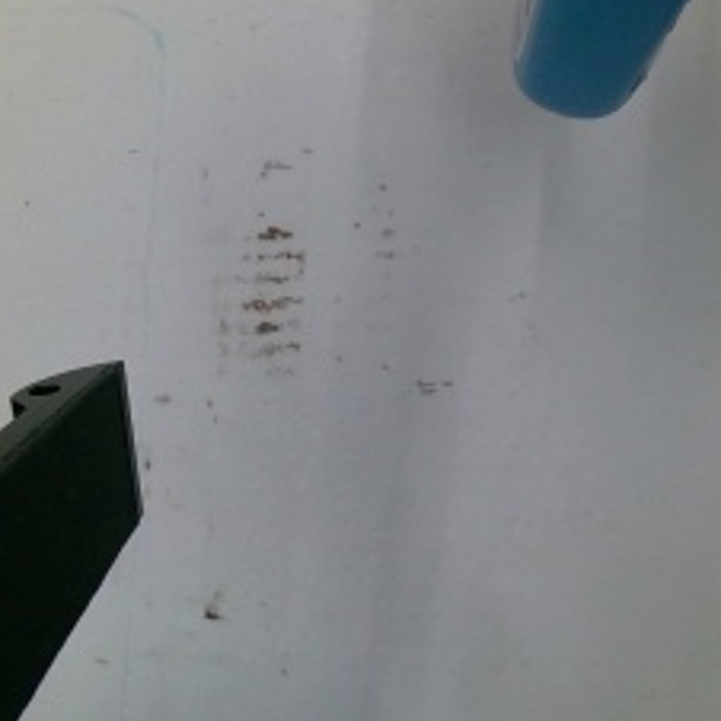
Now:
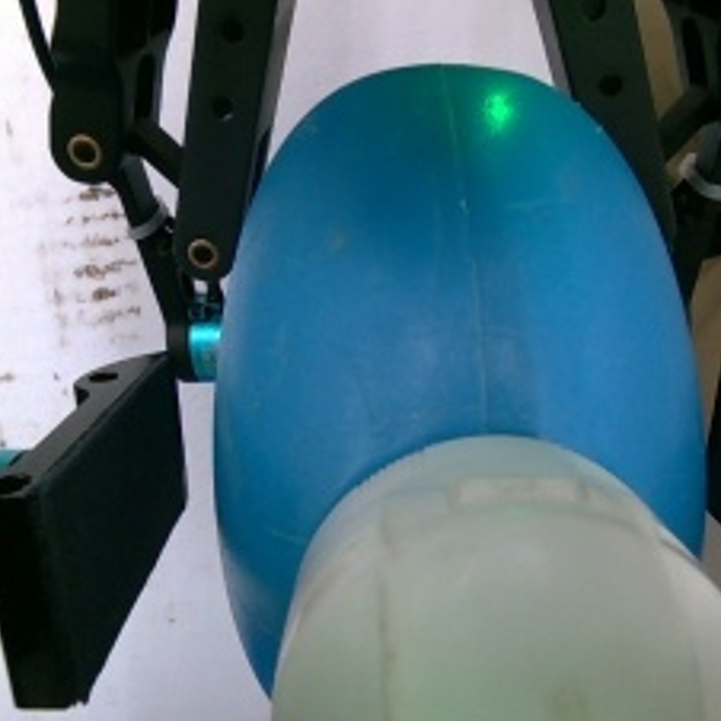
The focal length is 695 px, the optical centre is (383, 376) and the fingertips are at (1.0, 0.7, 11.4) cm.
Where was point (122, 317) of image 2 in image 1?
[281, 351]
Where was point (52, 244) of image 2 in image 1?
[226, 277]
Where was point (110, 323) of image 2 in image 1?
[268, 356]
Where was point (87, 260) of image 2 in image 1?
[256, 294]
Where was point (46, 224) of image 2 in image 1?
[223, 259]
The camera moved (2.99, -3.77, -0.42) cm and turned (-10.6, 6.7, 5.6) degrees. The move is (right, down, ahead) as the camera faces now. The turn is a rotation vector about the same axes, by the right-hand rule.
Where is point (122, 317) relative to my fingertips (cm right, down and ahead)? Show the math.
Match in image 1: (281, 351)
Lens distortion: small
Without the rotation = (281, 351) rotated by (10.6, -6.7, -5.6) degrees = (184, 232)
Shift in y = 232 − 317 = -85 px
Pixels from centre = 232 − 376 = -144 px
Depth = (focal length × move down − pixels from centre × move ahead) ÷ shift = (695 × (-3.77) − (-144) × (-0.42)) ÷ (-85) = (-2620.15 − 60.48) ÷ (-85) = -2680.63 ÷ (-85) = 31.5 cm
Right of the camera = (x − centre x) × depth ÷ focal length = (122 − 383) × 31.5 ÷ 695 = -11.8 cm
Down from the camera = (y − centre y) × depth ÷ focal length = (317 − 376) × 31.5 ÷ 695 = -2.7 cm
From the fingertips = (right, down, depth) − fingertips = (-11.8, -2.7, 31.5) − (1.0, 0.7, 11.4) = (-12.8, -3.4, 20.1) cm
Would closing now pinch that exact spot? no
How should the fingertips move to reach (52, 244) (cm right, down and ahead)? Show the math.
Match in image 1: (226, 277)
Lens distortion: small
Without the rotation = (226, 277) rotated by (10.6, -6.7, -5.6) degrees = (112, 156)
Shift in y = 156 − 244 = -88 px
Pixels from centre = 156 − 376 = -220 px
Depth = (focal length × move down − pixels from centre × move ahead) ÷ shift = (695 × (-3.77) − (-220) × (-0.42)) ÷ (-88) = (-2620.15 − 92.4) ÷ (-88) = -2712.55 ÷ (-88) = 30.8 cm
Right of the camera = (x − centre x) × depth ÷ focal length = (52 − 383) × 30.8 ÷ 695 = -14.7 cm
Down from the camera = (y − centre y) × depth ÷ focal length = (244 − 376) × 30.8 ÷ 695 = -5.8 cm
From the fingertips = (right, down, depth) − fingertips = (-14.7, -5.8, 30.8) − (1.0, 0.7, 11.4) = (-15.7, -6.5, 19.4) cm
Would closing now pinch that exact spot? no
